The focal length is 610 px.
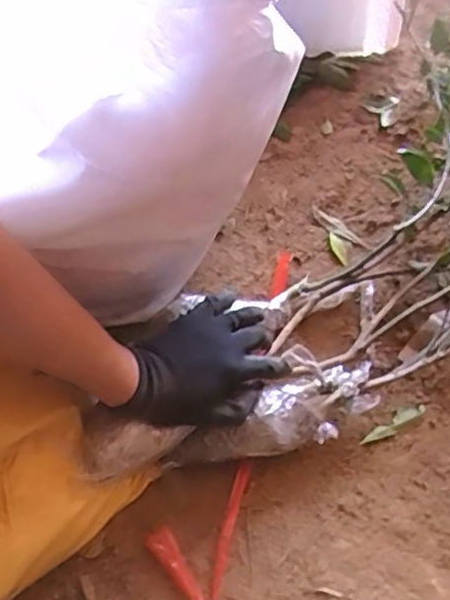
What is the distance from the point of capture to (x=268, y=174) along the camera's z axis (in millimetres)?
742

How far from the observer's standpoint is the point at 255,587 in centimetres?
55.4

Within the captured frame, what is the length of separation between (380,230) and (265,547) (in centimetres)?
37.1

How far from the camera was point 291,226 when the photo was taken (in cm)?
72.1

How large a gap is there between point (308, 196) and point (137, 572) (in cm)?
45.3

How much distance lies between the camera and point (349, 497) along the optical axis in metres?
0.594

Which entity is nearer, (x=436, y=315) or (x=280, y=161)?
(x=436, y=315)

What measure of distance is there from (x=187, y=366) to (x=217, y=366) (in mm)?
28

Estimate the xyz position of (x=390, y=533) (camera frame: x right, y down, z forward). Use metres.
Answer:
(0.158, 0.224, 0.585)

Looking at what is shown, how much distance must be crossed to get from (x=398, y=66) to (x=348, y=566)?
0.610 m

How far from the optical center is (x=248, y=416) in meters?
0.561

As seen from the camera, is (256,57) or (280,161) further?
(280,161)

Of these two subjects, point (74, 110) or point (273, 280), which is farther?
point (273, 280)

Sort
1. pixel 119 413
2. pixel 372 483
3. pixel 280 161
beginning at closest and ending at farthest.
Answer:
pixel 119 413 < pixel 372 483 < pixel 280 161

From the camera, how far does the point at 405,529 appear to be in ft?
1.925

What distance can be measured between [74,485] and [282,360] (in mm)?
224

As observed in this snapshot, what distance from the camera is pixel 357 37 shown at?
797mm

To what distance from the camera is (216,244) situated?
702 millimetres

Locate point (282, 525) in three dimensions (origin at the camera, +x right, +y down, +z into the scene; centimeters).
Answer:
(5.5, 21.5, 57.7)

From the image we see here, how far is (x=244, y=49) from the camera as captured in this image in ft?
1.189

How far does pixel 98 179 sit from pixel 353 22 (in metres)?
0.543

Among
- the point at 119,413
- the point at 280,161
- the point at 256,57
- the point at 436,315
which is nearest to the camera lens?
the point at 256,57

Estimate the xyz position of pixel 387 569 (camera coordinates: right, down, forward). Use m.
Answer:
(0.151, 0.252, 0.570)
